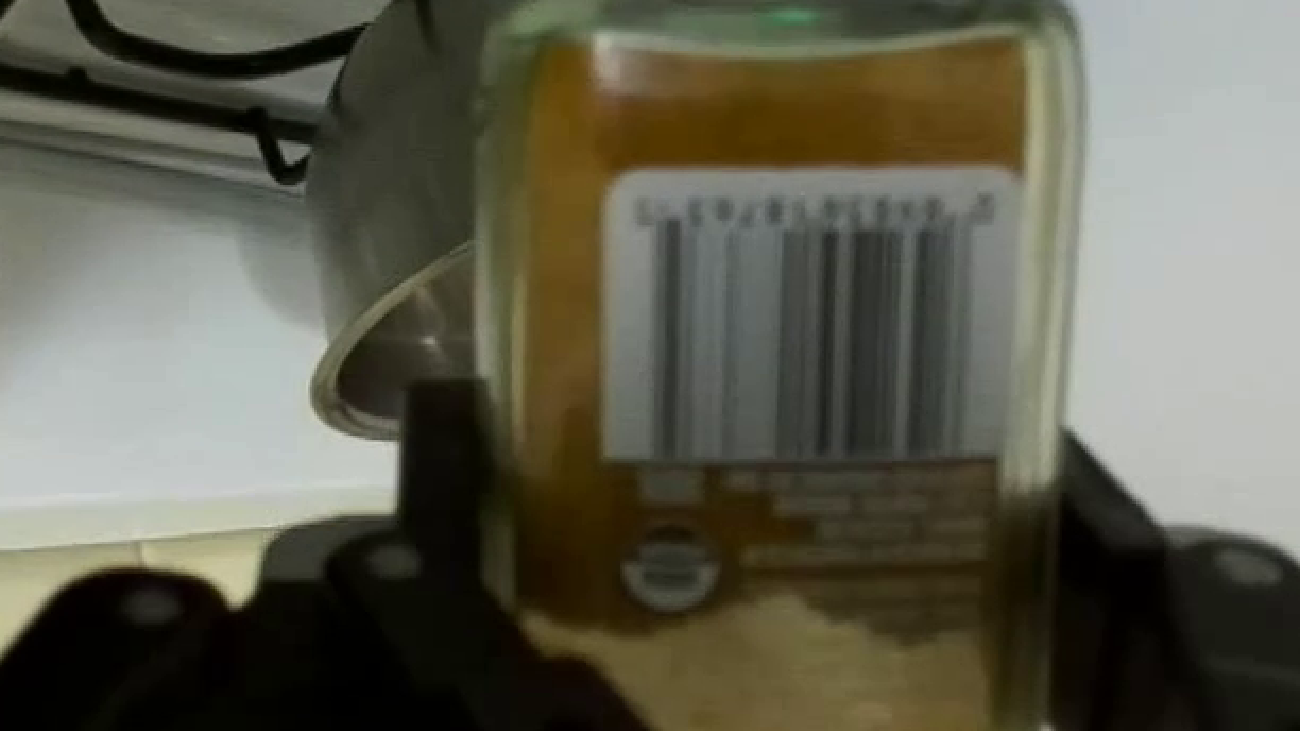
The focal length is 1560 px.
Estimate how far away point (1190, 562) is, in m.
0.124
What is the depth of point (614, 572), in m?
0.137
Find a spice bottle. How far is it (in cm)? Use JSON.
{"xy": [780, 171], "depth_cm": 13.1}
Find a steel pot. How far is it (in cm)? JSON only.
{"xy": [391, 149], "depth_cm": 34.3}
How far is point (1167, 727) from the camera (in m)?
0.107
